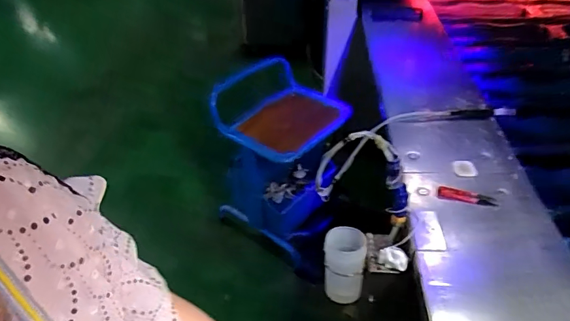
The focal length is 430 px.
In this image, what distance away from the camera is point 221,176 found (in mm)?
1691

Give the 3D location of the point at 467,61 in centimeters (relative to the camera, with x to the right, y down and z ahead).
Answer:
(57.7, -31.4, 135.5)

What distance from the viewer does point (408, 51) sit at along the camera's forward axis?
143.7cm

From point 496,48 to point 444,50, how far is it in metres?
0.15

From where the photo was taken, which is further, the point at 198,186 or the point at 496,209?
the point at 198,186

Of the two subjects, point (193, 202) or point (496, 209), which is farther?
point (193, 202)

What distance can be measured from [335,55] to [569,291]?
1.33m

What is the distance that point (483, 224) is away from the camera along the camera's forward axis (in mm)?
734

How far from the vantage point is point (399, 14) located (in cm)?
142.2

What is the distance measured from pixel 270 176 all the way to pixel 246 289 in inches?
17.04

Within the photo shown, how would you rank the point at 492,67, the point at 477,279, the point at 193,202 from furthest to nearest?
the point at 193,202 > the point at 492,67 > the point at 477,279

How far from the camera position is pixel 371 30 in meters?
1.50

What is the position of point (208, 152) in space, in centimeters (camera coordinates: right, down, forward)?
(-33.0, -3.4, 184.5)

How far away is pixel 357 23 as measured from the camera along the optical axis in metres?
1.60

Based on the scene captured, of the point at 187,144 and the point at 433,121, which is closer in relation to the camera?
the point at 433,121

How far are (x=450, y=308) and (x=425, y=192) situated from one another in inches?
9.54

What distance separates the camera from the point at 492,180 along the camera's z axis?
2.633 ft

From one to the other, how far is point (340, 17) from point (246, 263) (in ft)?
3.32

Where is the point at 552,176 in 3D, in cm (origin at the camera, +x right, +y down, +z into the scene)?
(55.4, 3.3, 89.0)

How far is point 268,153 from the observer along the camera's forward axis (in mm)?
1248

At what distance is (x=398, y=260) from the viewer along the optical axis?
716mm

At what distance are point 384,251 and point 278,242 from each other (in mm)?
828

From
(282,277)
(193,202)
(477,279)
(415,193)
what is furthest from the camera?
(193,202)
